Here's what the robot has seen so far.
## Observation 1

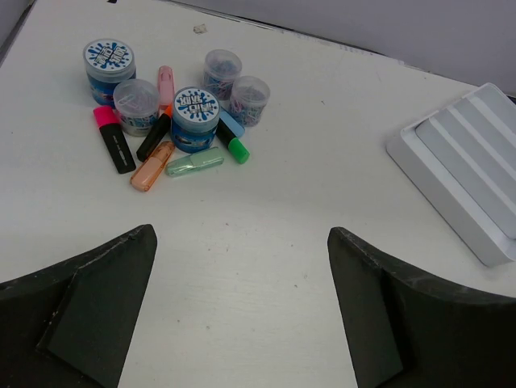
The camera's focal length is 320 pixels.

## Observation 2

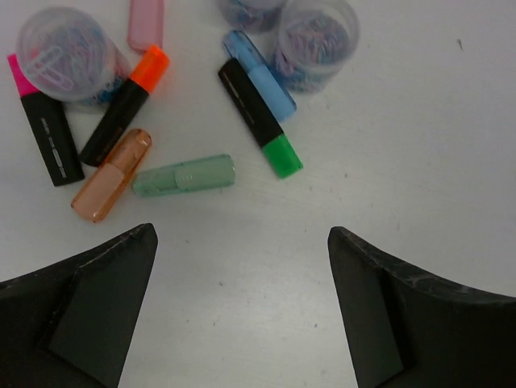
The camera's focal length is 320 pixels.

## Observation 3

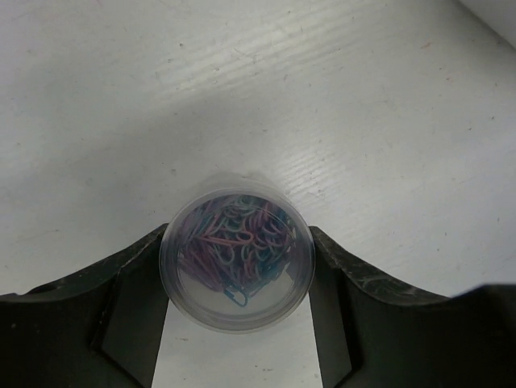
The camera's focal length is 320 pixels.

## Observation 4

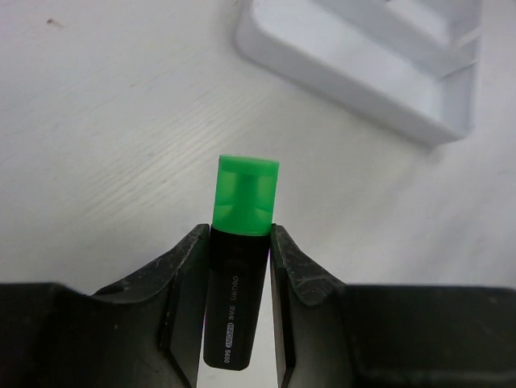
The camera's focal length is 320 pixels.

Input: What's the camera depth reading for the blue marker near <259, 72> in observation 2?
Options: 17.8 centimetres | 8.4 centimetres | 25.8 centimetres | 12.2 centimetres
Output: 25.8 centimetres
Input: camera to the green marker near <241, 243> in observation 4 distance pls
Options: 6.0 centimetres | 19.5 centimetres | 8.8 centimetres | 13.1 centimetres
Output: 13.1 centimetres
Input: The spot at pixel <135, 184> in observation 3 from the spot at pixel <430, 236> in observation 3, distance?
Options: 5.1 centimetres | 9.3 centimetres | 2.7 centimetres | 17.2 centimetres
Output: 17.2 centimetres
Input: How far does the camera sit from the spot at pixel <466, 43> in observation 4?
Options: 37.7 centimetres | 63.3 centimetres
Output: 37.7 centimetres
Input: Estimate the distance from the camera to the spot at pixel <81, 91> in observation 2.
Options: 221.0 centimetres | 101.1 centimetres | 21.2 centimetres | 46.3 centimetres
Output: 21.2 centimetres
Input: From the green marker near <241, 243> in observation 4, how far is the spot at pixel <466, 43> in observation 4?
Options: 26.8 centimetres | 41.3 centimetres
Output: 41.3 centimetres
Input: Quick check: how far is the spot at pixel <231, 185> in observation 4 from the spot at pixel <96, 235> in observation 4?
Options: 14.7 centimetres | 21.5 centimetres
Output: 14.7 centimetres
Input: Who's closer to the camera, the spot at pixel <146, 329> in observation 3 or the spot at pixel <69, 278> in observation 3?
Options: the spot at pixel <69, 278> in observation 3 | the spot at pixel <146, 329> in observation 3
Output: the spot at pixel <69, 278> in observation 3
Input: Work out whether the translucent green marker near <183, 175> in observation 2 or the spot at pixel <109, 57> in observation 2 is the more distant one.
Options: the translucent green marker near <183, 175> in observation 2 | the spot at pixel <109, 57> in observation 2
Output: the translucent green marker near <183, 175> in observation 2
